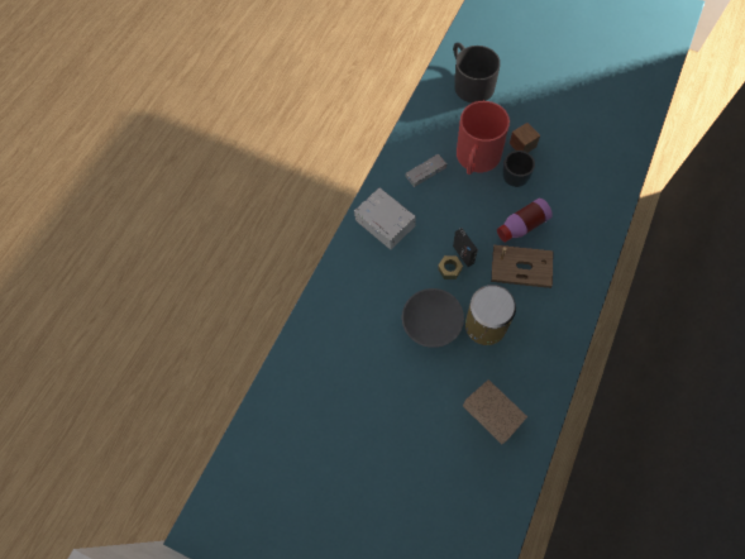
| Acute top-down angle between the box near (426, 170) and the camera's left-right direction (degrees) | 33 |
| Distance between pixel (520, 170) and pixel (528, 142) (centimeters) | 5.6 |
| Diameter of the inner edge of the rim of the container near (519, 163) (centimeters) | 5.2 |
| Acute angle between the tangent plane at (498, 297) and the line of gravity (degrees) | 90 |
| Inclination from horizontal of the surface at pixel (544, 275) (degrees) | 0 |
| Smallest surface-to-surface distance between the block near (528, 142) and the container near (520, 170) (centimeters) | 1.7 |
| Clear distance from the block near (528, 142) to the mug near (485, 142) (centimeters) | 2.2 |
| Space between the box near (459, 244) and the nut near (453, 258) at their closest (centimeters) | 1.1 |
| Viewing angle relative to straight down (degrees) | 22 |
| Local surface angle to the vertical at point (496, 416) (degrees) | 50 |
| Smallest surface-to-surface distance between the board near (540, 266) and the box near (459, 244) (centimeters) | 3.3 |
